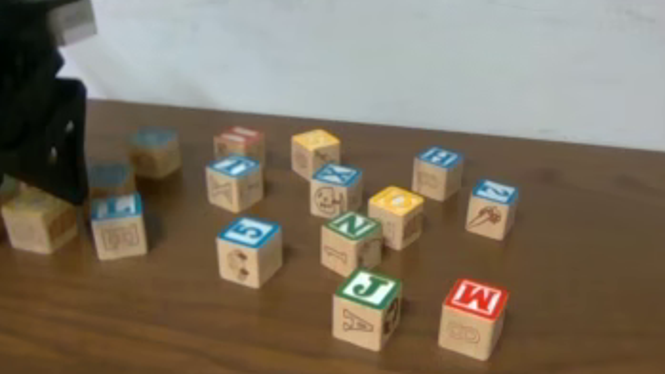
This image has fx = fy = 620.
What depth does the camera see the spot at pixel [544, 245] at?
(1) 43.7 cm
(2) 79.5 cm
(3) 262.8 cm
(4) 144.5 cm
(1) 43.7 cm

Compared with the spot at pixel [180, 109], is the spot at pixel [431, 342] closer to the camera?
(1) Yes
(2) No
(1) Yes

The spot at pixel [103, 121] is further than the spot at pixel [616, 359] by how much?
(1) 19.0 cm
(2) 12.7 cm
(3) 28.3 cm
(3) 28.3 cm

